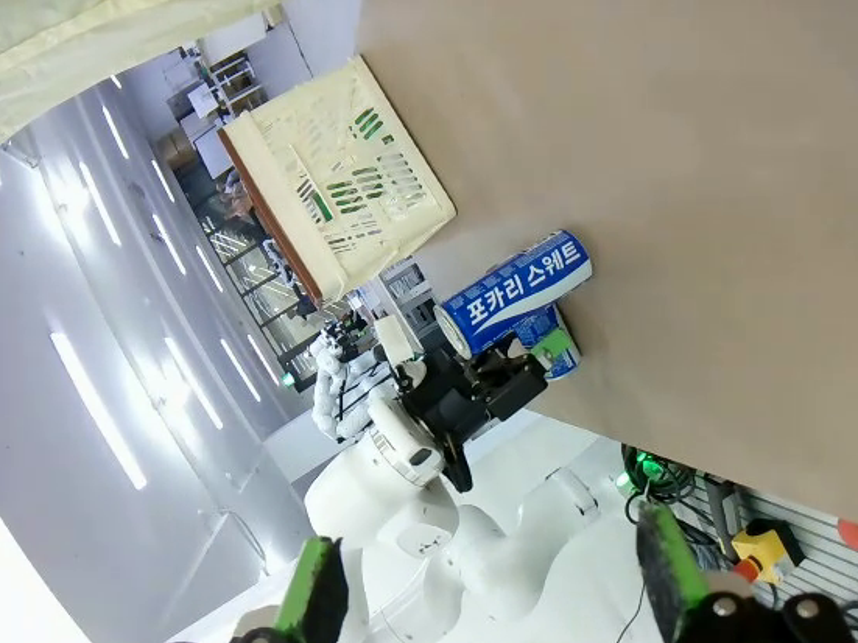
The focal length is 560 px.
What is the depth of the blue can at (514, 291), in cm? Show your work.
Real size ≈ 4.5 cm
Edge pixels: (499, 267), (528, 313)
Size in the image = √((528 − 499)² + (313 − 267)²) = 54 px
Depth = focal length × real size / size in the image = 560 × 4.5 / 54 = 46.7 cm
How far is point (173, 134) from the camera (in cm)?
560.2
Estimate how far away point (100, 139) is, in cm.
491.9
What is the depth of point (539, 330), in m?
0.573
